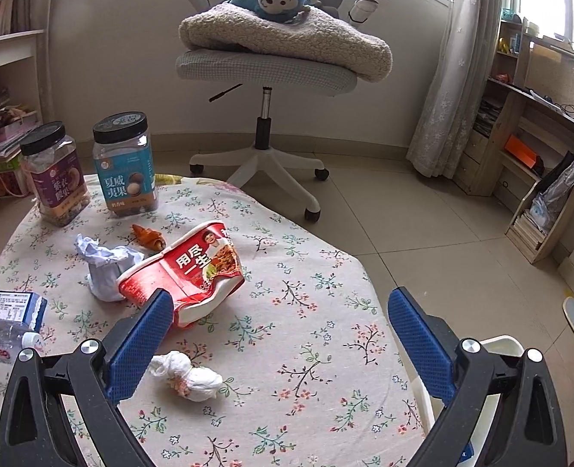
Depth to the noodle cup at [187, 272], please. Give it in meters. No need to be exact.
0.28

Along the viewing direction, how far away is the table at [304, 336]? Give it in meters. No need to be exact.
0.29

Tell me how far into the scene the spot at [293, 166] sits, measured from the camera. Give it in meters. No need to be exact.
1.02

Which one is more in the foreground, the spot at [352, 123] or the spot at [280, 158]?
spot at [280, 158]

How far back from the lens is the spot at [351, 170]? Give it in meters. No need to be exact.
1.26

